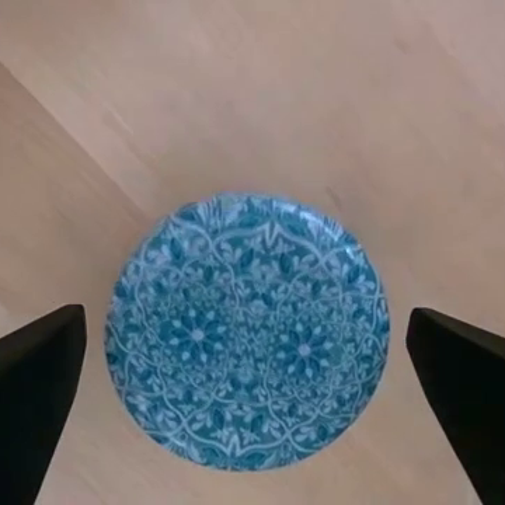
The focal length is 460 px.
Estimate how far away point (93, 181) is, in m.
0.128
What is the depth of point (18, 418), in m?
0.075
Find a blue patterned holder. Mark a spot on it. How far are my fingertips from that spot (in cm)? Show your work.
Where the fingertips would meet: at (254, 330), depth ≈ 10.9 cm
Blue patterned holder: at (246, 330), depth ≈ 9.5 cm
Ahead = object depth - fingertip depth = 9.5 - 10.9 = -1.4 cm
Right of the fingertips ≈ -0.3 cm
Down from the fingertips ≈ -0.2 cm
Distance = √(ahead² + right² + down²) = √((-1.4)² + (-0.3)² + (-0.2)²) = 1.4 cm
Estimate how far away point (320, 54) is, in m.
0.125
